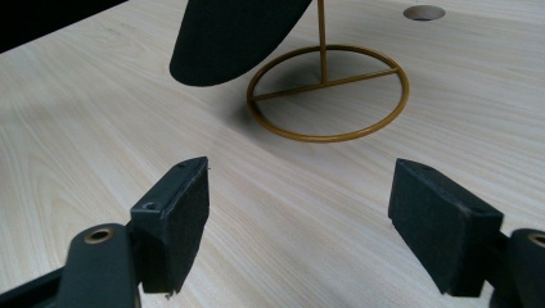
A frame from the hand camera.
pixel <510, 108> camera depth: 22.9 centimetres
pixel <432, 189> distance from viewpoint: 7.8 centimetres
pixel <22, 226> observed depth: 22.1 centimetres
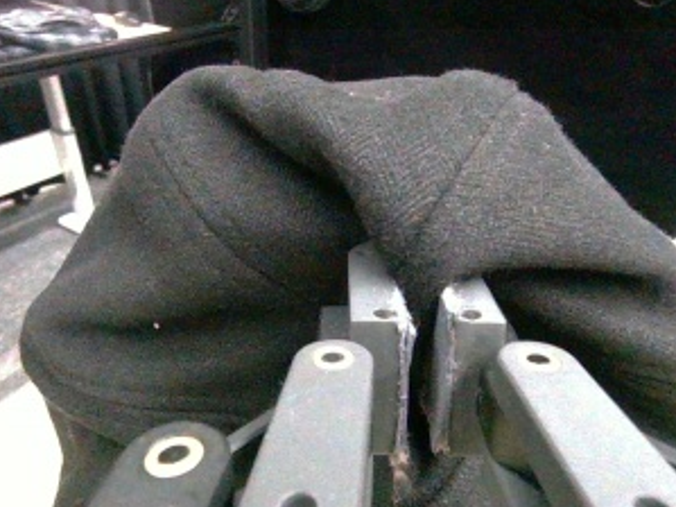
the cloth at <335, 204> camera depth: 10.3 centimetres
pixel <663, 109> distance from viewpoint: 108.1 centimetres
pixel <509, 247> observed depth: 8.5 centimetres
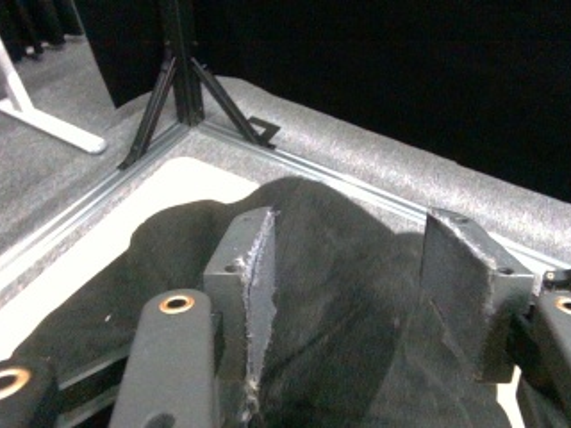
pixel <559, 38> camera depth: 92.4 centimetres
pixel <190, 143> distance from viewpoint: 155.7 centimetres
the metal frame rail at <99, 191> observed depth: 137.3 centimetres
